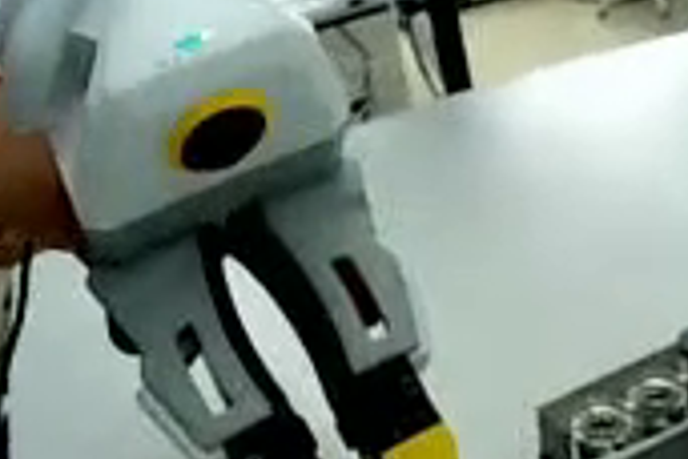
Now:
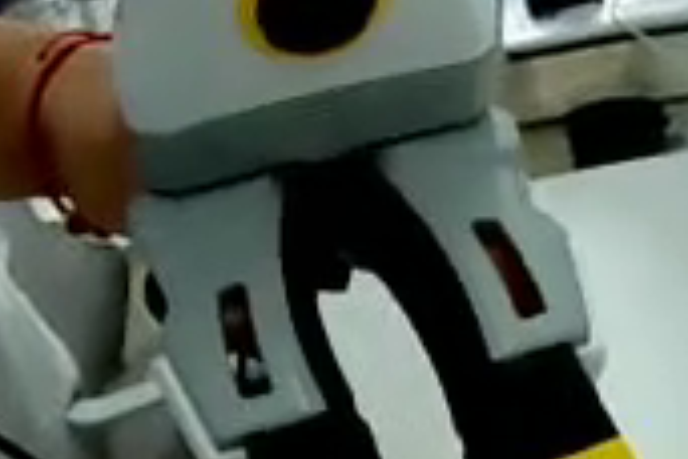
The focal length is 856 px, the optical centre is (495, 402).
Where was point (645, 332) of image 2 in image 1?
hidden
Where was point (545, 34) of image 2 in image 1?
hidden
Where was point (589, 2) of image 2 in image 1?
hidden
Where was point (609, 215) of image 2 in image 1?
hidden
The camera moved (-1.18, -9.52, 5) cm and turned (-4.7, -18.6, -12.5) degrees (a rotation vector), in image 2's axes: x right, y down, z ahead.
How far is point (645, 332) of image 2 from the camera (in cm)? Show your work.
Same point in image 1: hidden, so can't triangulate
Estimated depth: about 47.4 cm
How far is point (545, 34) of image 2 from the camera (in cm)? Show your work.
Same point in image 1: hidden, so can't triangulate
Estimated depth: about 66.4 cm
